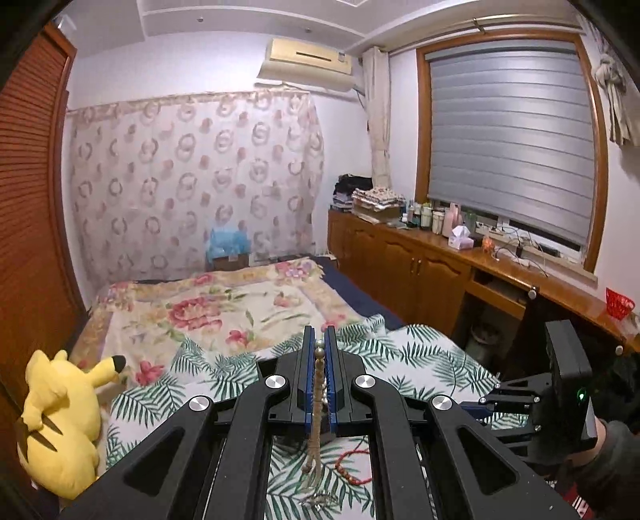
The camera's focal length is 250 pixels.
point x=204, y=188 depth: 1.77 m
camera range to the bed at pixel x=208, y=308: 1.08 m
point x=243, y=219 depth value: 2.03 m
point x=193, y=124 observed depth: 1.52 m
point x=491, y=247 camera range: 1.26 m
